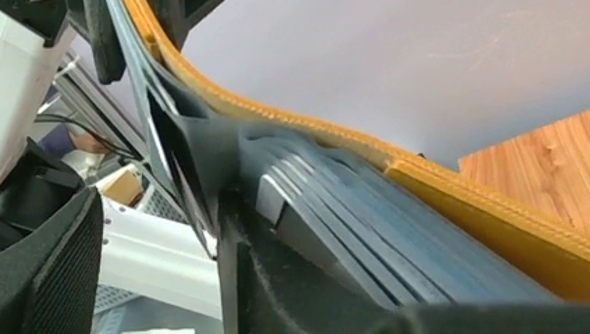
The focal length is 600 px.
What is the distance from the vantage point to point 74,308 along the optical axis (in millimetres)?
111

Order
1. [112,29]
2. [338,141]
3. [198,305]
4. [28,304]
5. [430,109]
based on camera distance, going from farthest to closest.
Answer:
[430,109] > [198,305] > [112,29] > [338,141] > [28,304]

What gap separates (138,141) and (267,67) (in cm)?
19.8

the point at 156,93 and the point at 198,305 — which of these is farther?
the point at 198,305

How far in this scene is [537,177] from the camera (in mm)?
629

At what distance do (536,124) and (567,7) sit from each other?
0.136 metres

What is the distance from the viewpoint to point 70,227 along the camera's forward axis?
0.110m

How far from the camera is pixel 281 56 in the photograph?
27.20 inches

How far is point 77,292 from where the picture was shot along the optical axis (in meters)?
0.112

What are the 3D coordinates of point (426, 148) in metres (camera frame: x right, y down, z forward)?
(0.151, -0.024, 0.748)

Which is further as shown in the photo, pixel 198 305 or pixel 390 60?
pixel 390 60

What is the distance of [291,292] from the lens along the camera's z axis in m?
0.086

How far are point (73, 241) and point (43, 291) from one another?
0.022 m

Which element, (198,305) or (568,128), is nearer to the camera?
(198,305)

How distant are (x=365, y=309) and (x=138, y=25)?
6.2 centimetres

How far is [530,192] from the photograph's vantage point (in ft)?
2.031

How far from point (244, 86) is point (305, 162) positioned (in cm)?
63.1

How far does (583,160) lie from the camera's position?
0.614 m

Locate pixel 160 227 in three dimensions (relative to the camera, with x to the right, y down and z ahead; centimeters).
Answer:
(-10.4, 4.7, 45.6)

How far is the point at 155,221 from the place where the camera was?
460 millimetres

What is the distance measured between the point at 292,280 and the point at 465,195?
0.105 feet

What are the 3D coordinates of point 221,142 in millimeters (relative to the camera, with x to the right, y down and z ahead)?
(-13, -4, 104)

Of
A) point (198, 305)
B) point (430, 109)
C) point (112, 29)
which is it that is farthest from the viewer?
point (430, 109)
